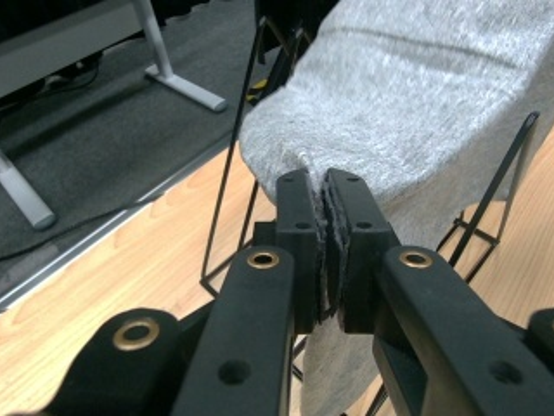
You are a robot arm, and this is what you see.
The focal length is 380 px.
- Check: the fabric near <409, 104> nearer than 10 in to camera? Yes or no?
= yes
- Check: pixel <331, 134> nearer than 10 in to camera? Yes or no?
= yes
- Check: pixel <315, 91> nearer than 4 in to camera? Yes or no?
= no
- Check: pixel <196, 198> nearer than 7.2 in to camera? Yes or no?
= no
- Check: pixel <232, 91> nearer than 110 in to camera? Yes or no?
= yes
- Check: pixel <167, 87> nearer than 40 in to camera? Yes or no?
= no
